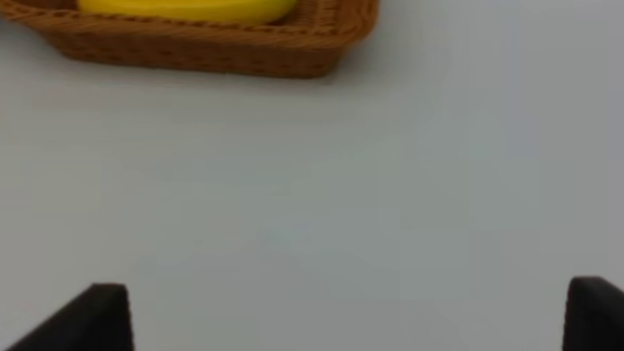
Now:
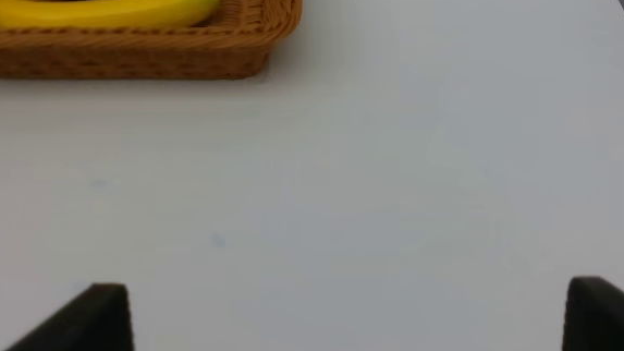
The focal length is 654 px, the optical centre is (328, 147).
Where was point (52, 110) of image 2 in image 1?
[129, 95]
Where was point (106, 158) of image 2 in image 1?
[173, 146]
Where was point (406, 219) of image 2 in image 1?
[464, 237]
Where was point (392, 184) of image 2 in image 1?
[452, 200]
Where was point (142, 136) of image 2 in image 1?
[209, 128]
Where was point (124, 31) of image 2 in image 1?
[204, 24]
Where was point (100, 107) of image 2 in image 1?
[174, 96]
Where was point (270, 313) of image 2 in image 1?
[316, 316]
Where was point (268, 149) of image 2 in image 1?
[330, 152]
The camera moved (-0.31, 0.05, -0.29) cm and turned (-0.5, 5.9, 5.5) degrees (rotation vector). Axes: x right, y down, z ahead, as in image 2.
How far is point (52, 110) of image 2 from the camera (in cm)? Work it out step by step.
In image 1: (129, 95)
Lens distortion: small
Corrected for the turn = (129, 95) rotated by (0.5, -5.9, -5.5) degrees = (48, 111)
Parallax in x = 48 - 52 = -4 px, too small to triangulate
Estimated depth ≈ 51.8 cm
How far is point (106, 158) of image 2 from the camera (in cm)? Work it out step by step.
In image 1: (173, 146)
Lens distortion: small
Corrected for the turn = (173, 146) rotated by (0.5, -5.9, -5.5) degrees = (100, 159)
Parallax in x = 100 - 106 = -6 px, too small to triangulate
Estimated depth ≈ 48.8 cm
